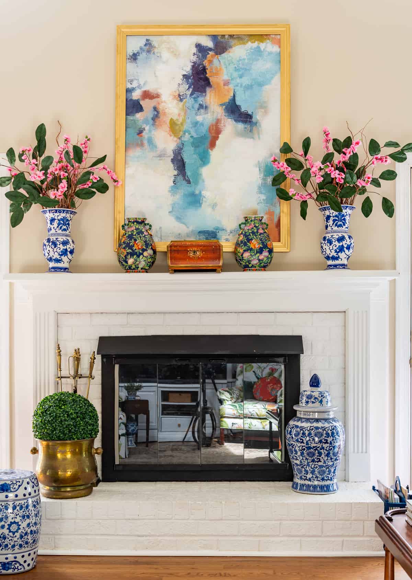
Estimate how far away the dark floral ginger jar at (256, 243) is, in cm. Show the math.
Edges: (253, 215), (253, 271)
True span ≈ 30.0 cm
Span in pixels = 271 − 215 = 56 px
Focal length ≈ 570 px
Distance = focal length × true span ÷ span in pixels = 570 × 30.0 ÷ 56 = 305.4 cm
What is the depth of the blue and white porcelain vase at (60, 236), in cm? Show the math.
Edges: (58, 208), (58, 272)
True span ≈ 34.9 cm
Span in pixels = 272 − 208 = 64 px
Distance = focal length × true span ÷ span in pixels = 570 × 34.9 ÷ 64 = 310.8 cm
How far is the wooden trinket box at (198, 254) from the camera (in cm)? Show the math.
Edges: (167, 256), (222, 256)
True span ≈ 29.2 cm
Span in pixels = 222 − 167 = 55 px
Distance = focal length × true span ÷ span in pixels = 570 × 29.2 ÷ 55 = 302.6 cm
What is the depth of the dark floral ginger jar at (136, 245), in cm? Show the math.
Edges: (136, 217), (136, 272)
True span ≈ 29.7 cm
Span in pixels = 272 − 217 = 55 px
Distance = focal length × true span ÷ span in pixels = 570 × 29.7 ÷ 55 = 307.8 cm
